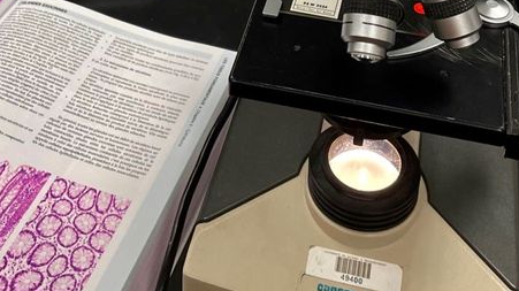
Question: Longest visible extent of the barcode sticker on microscope located at column 355, row 270?
A. 9 centimeters
B. 5 centimeters
Answer: B. 5 centimeters

Question: The barcode sticker on microscope located at column 355, row 270 — depth?
A. 111 centimeters
B. 60 centimeters
C. 204 centimeters
D. 33 centimeters
Answer: B. 60 centimeters

